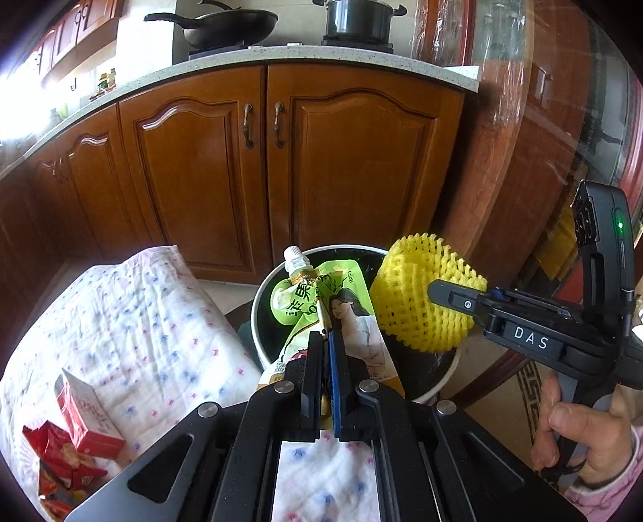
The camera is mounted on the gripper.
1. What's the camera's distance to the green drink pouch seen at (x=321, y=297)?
15.0 cm
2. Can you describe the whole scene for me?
This is a kitchen with brown wooden cabinets under a pale countertop that holds cookware. In front of them are a lined bin and a white patterned cloth with a few packages on it. A hand holds a black gripper device that reaches toward a green pouch.
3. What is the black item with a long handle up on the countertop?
A frying pan
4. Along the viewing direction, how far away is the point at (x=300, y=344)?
12.5 cm
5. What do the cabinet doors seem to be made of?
They look like they are made of varnished brown wood.
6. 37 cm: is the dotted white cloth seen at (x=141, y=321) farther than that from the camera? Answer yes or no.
No
